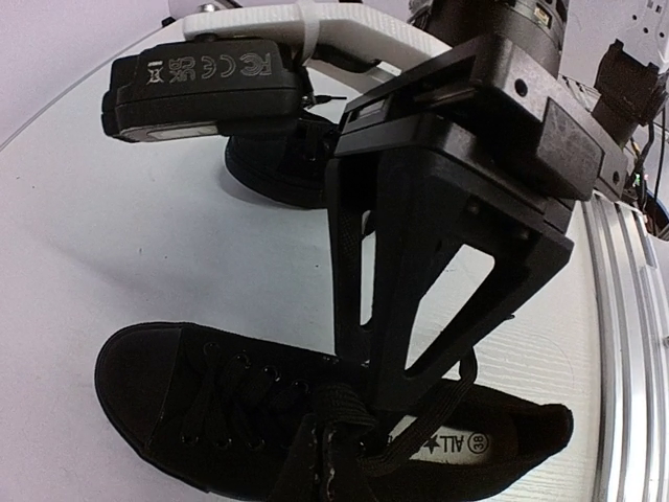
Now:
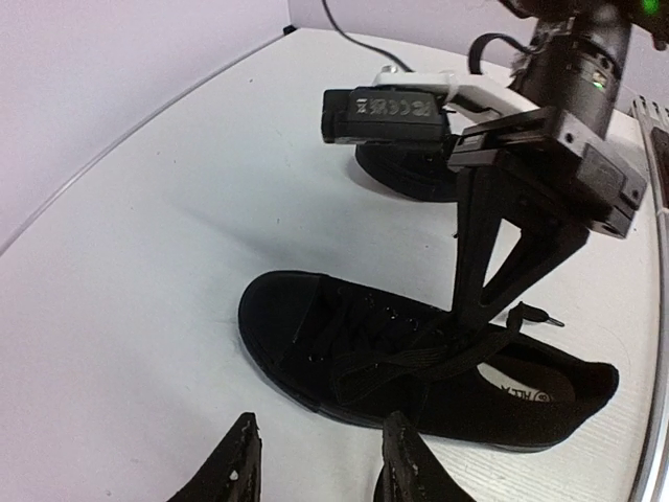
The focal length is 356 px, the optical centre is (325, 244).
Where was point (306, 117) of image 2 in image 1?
hidden
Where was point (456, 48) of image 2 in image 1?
hidden
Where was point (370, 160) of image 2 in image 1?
[240, 166]
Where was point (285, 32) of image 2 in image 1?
[164, 25]
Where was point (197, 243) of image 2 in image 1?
[54, 287]
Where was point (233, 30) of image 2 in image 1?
[106, 26]
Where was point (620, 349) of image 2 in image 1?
[559, 357]
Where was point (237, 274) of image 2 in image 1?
[99, 324]
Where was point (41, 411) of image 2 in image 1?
out of view
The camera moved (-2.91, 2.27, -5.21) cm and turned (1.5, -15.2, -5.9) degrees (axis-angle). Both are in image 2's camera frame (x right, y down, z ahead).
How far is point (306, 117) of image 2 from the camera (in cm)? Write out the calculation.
Same point in image 1: hidden, so can't triangulate
Depth ≈ 44.3 cm
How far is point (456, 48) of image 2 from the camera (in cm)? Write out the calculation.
Same point in image 1: hidden, so can't triangulate
Depth ≈ 57.8 cm
